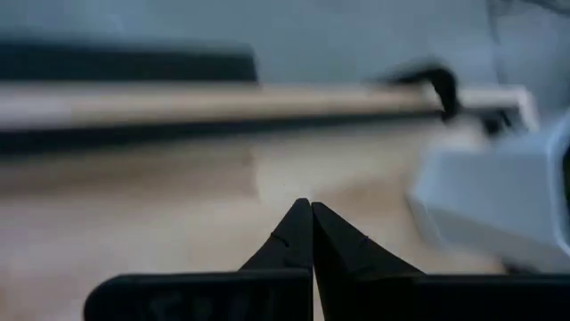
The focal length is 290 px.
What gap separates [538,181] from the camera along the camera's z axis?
0.246m

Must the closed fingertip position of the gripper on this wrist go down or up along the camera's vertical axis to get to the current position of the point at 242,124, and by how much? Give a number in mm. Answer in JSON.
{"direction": "up", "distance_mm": 56}

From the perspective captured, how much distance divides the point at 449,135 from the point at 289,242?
0.340 metres

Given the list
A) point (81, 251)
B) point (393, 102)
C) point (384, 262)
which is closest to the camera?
point (384, 262)

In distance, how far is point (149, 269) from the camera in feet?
0.768

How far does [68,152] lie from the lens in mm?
210

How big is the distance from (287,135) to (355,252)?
10.22 inches

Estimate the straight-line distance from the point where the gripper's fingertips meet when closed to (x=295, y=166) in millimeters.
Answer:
217

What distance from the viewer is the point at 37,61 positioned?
8.32 inches

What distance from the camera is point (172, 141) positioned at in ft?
0.810

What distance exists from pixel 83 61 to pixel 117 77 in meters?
0.025

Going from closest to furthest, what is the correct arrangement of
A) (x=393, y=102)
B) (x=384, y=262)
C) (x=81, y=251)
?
(x=384, y=262)
(x=81, y=251)
(x=393, y=102)

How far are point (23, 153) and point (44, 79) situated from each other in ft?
0.195

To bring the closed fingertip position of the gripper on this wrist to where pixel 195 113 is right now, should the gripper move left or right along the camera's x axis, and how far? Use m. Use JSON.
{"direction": "left", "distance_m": 0.091}

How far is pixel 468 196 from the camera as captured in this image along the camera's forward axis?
0.302 m

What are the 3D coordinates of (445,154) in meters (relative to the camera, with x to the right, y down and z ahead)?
(0.181, -0.010, 0.329)

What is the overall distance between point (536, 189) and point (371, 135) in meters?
0.191

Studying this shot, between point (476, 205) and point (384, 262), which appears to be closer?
point (384, 262)

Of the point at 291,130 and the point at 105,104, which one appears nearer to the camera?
the point at 105,104

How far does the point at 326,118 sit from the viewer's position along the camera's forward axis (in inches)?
12.89

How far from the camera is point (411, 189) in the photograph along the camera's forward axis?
0.366 m

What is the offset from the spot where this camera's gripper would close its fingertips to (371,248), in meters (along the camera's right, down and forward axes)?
(0.010, 0.002, -0.040)

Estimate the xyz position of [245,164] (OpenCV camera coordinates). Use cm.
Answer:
(-4.3, 0.1, 29.1)

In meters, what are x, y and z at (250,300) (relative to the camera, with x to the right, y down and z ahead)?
(-0.005, 0.017, 0.036)

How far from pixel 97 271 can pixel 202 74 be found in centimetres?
19.4

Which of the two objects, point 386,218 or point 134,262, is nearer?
point 134,262

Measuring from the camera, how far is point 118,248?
0.732 ft
